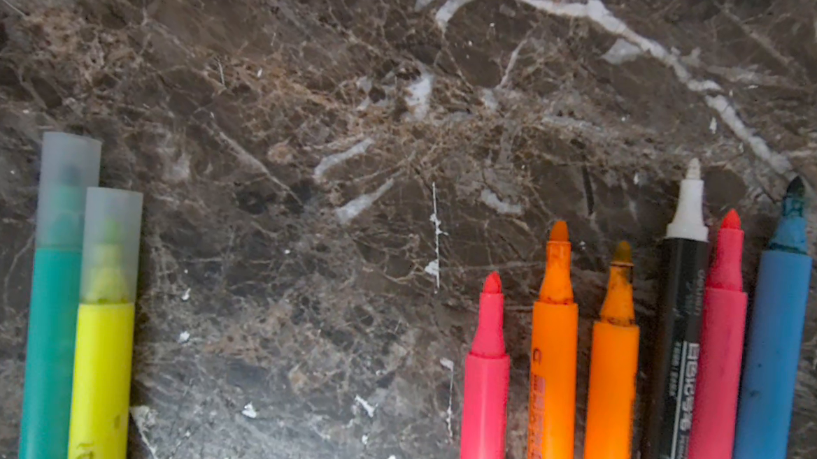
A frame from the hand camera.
camera to the pink pen near <722, 301> distance pls
Give it in mm. -> 155 millimeters
What's the biggest dimension of the translucent pen cap near <112, 205> (mm)? -> 35 millimeters
